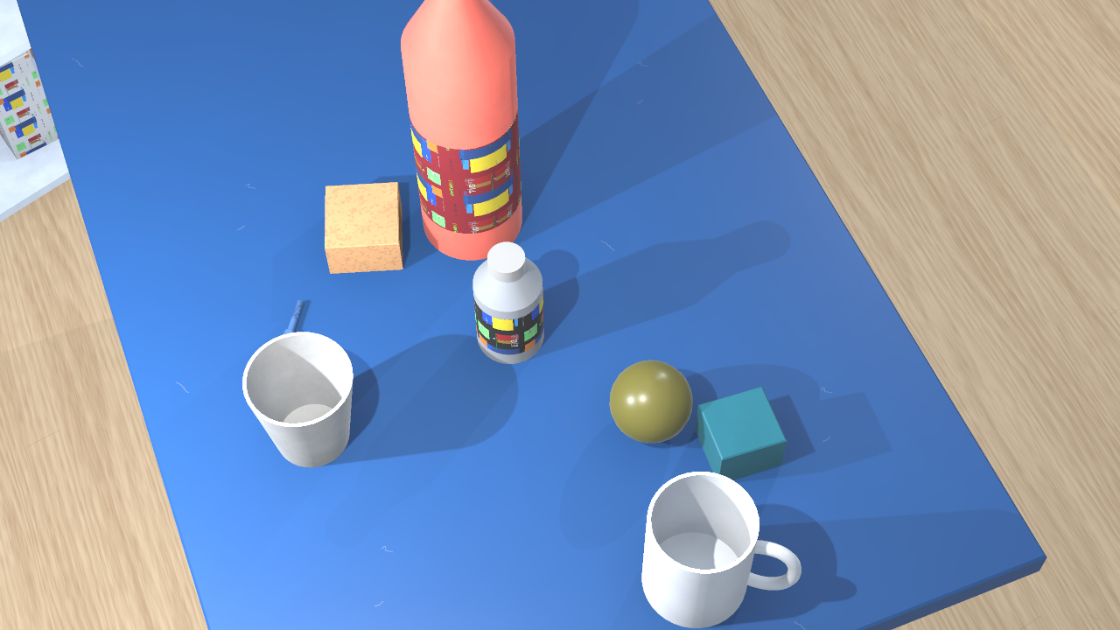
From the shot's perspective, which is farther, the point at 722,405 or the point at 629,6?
the point at 629,6

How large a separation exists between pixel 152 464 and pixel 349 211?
889 mm

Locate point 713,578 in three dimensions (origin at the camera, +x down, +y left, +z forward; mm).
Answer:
(189, -110, 1197)

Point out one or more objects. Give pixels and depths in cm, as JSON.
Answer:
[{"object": "ball", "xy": [651, 402], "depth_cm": 130.9}, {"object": "cup", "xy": [302, 395], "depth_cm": 136.5}]

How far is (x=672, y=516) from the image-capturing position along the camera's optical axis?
1278mm

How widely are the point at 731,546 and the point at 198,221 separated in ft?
1.819

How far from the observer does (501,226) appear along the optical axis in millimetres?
1432

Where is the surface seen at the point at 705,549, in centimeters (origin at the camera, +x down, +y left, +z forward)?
(18.3, -11.4, 130.4)

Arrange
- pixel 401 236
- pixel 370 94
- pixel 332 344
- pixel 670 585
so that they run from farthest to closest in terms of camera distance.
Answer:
1. pixel 370 94
2. pixel 401 236
3. pixel 332 344
4. pixel 670 585

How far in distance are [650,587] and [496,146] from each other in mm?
369

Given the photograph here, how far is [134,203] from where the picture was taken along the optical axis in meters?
1.493

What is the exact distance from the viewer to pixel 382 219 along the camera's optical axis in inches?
56.43

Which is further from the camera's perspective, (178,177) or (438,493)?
(178,177)

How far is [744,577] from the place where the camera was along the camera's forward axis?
123.3 centimetres

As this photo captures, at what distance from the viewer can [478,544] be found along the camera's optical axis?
131.2cm

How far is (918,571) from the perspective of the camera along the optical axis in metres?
1.298

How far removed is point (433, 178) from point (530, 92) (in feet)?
0.734

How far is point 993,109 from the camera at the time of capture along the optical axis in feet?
8.266
